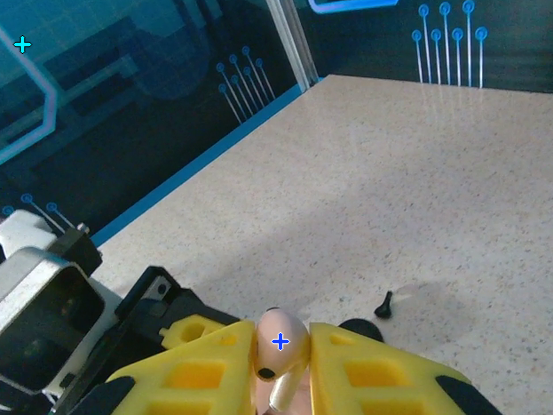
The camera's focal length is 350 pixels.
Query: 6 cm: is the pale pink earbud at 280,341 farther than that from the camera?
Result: yes
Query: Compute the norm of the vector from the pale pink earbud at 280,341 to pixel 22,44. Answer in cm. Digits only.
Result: 71.1
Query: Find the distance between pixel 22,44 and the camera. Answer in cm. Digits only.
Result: 57.0
